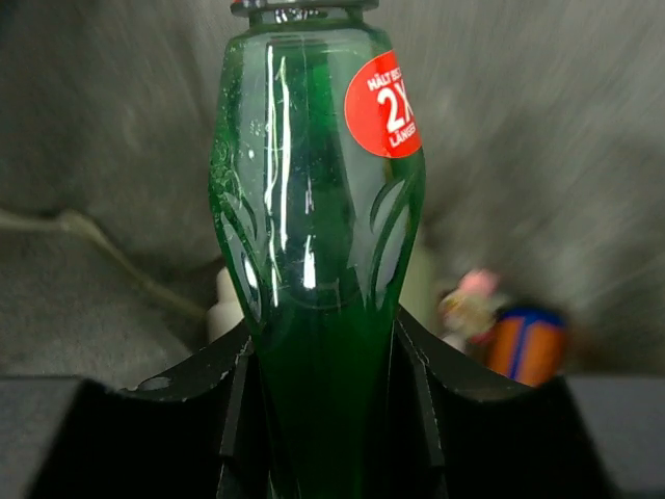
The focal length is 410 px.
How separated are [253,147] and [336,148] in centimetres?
1.6

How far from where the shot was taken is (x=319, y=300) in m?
0.081

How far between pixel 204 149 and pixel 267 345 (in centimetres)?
19.0

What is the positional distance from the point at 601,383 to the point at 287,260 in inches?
2.26

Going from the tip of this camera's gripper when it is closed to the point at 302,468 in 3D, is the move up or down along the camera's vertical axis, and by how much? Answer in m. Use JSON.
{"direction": "down", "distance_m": 0.029}

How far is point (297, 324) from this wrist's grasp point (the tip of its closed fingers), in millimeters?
68

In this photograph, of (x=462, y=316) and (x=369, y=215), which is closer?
(x=369, y=215)

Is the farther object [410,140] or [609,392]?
[410,140]

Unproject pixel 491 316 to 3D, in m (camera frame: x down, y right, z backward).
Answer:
(0.052, 0.129, -0.337)

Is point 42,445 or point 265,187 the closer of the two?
point 42,445

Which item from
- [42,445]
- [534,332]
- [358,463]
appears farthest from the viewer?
[534,332]

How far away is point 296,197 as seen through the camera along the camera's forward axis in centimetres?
7.8

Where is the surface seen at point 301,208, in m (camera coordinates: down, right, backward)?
(-0.009, -0.007, -0.078)

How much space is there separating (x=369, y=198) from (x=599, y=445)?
0.059 m

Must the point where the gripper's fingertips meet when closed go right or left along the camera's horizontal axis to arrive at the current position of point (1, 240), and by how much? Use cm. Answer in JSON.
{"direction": "left", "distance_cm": 15.2}

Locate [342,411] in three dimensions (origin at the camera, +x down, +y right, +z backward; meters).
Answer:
(0.034, 0.001, -0.088)

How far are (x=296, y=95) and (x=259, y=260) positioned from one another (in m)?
0.032

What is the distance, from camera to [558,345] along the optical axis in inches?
12.19

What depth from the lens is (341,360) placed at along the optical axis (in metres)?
0.084

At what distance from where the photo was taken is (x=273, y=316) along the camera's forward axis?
0.082 meters

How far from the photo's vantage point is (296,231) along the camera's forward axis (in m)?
0.079

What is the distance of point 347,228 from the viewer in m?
0.080

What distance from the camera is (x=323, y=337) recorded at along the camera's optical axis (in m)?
0.082

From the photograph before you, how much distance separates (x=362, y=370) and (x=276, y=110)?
0.055 m

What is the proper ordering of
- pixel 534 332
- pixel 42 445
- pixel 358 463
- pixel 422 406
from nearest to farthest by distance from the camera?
pixel 42 445, pixel 422 406, pixel 358 463, pixel 534 332

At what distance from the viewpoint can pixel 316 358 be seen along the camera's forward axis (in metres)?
0.083

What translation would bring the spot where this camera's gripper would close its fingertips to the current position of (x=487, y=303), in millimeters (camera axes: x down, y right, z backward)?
(22, 129, -192)
